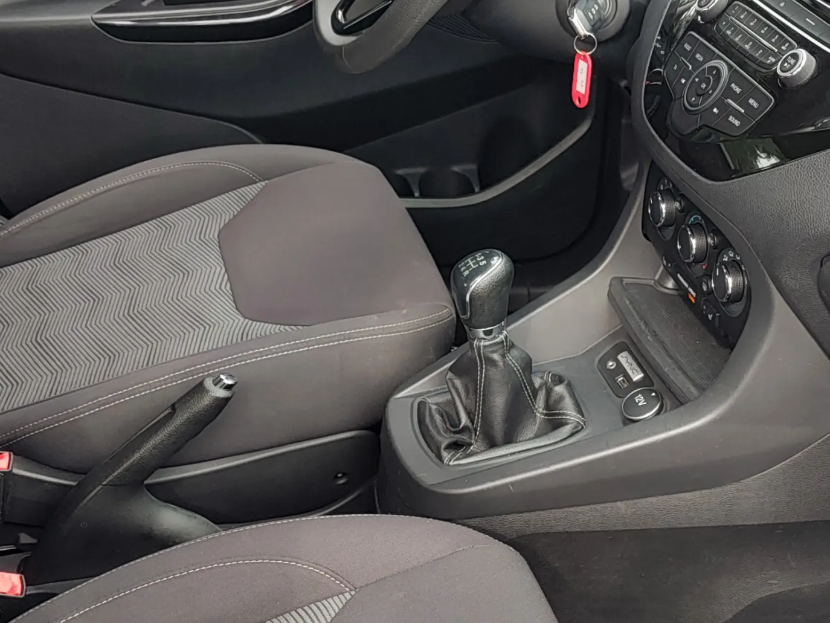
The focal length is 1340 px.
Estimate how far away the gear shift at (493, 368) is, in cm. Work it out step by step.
Opposite edges: (497, 249), (497, 460)
Physical span ≈ 17.4 cm
Span in the image = 460 - 249 = 211 px
Depth = focal length · physical span / span in the image = 1340 · 17.4 / 211 = 110.5 cm
